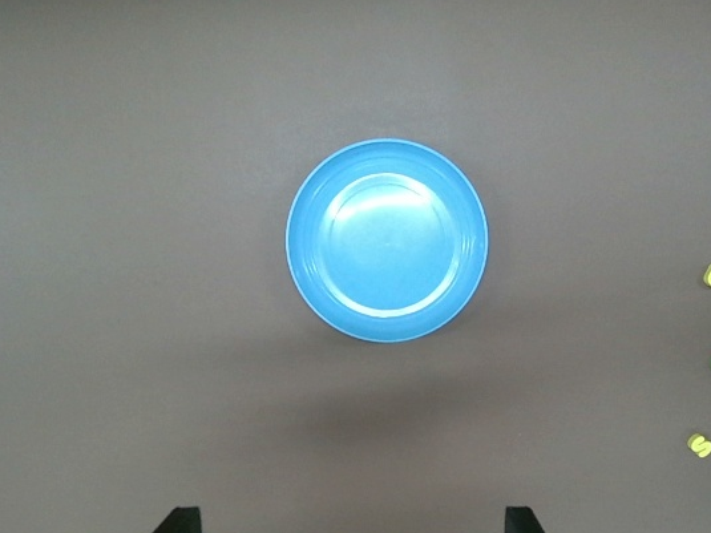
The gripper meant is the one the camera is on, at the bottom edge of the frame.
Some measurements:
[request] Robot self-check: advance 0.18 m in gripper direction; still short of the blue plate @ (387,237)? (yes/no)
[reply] yes
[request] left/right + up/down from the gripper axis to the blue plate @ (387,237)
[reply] 0.010 m right / 0.117 m up
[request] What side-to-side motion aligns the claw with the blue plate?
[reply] 0.010 m right
